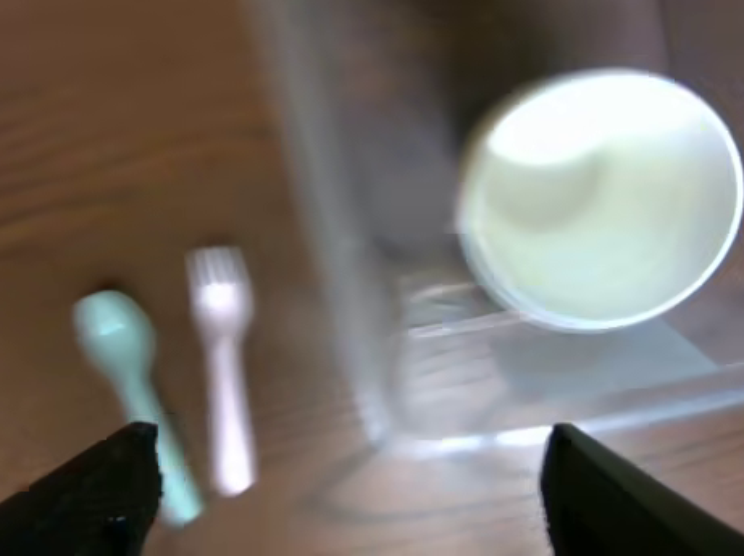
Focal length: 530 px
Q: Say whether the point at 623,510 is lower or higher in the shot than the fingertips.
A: Lower
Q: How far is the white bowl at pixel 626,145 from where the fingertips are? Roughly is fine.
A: 12 centimetres
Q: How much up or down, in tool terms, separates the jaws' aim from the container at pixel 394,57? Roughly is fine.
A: Up by 5 centimetres
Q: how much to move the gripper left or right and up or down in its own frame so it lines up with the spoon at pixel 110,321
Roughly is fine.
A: Left by 13 centimetres, then down by 9 centimetres
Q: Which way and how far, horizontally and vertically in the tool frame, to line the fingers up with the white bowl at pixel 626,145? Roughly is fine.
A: Right by 8 centimetres, then up by 4 centimetres
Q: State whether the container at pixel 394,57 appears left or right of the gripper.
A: Right
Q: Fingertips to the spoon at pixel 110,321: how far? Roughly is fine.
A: 25 centimetres
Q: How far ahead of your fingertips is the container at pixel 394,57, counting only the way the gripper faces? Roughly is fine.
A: 21 centimetres
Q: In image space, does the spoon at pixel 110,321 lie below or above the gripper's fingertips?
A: Above
